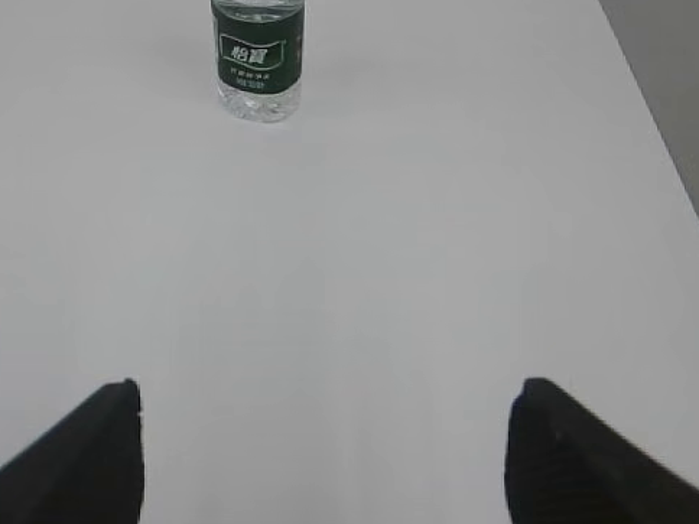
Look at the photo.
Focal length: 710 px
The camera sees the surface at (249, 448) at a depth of 14 in.
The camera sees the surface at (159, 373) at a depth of 14 in.
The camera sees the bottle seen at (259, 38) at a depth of 17 in.
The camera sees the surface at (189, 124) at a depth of 19 in.
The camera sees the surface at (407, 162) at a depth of 19 in.
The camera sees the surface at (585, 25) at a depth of 25 in.
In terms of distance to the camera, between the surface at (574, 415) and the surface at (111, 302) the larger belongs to the surface at (111, 302).
